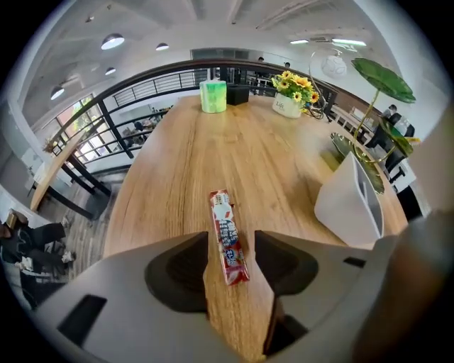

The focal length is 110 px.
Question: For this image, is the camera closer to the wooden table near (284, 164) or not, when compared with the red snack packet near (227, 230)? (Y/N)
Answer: N

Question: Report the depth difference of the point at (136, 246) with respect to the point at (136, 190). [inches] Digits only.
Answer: -2.0

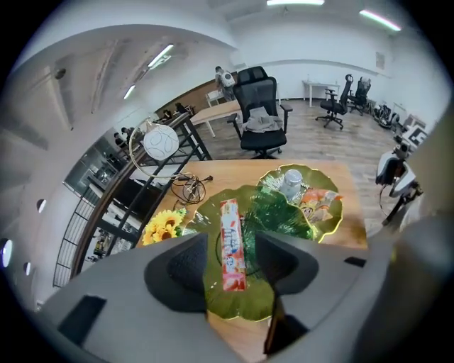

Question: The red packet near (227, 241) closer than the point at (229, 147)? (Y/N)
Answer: Y

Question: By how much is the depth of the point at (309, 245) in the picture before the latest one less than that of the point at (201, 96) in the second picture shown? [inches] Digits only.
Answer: 138.0

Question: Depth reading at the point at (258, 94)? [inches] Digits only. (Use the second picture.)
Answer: 40.4

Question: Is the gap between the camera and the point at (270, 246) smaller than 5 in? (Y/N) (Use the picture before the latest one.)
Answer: Y

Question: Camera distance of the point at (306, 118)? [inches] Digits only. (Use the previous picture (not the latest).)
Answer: 15.5

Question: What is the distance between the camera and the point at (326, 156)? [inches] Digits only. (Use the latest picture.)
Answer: 51.1

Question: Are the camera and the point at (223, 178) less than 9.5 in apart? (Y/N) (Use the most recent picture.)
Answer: N

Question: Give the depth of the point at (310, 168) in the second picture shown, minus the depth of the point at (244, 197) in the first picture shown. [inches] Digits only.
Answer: 3.1

